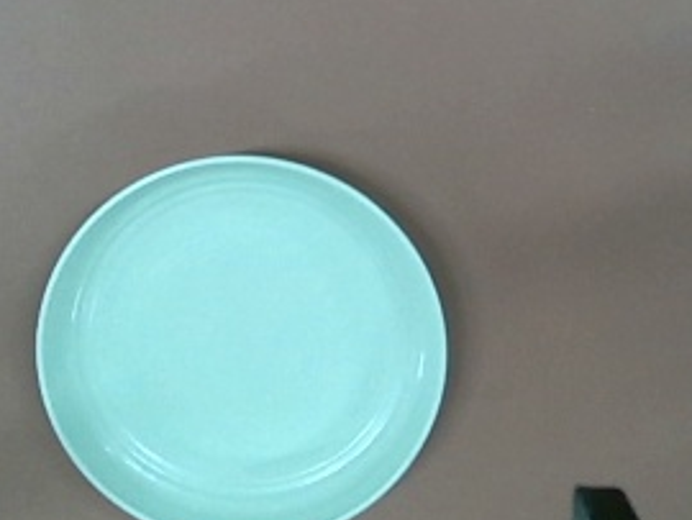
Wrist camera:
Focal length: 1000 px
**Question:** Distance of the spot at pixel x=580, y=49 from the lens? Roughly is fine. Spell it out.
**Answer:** Four hundred seventy-one millimetres.

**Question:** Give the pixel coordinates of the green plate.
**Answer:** x=244, y=347

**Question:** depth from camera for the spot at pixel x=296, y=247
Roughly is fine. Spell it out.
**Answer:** Four hundred ninety-five millimetres.

